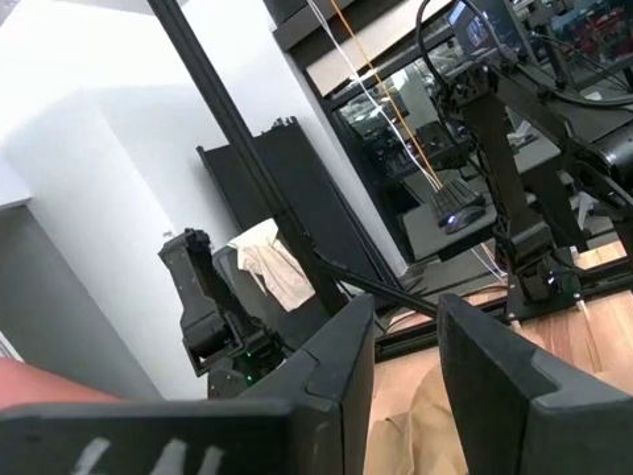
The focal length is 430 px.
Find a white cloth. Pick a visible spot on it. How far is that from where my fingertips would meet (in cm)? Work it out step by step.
Where the fingertips would meet: pixel (412, 310), depth ≈ 10.9 cm
White cloth: pixel (264, 257), depth ≈ 202.7 cm
Ahead = object depth − fingertip depth = 202.7 − 10.9 = 191.8 cm
Right of the fingertips ≈ -51.4 cm
Down from the fingertips ≈ 7.7 cm
Distance = √(ahead² + right² + down²) = √(191.8² + (-51.4)² + 7.7²) = 198.7 cm
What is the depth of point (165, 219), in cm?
306.0
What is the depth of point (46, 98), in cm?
300.1
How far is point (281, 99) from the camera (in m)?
3.595
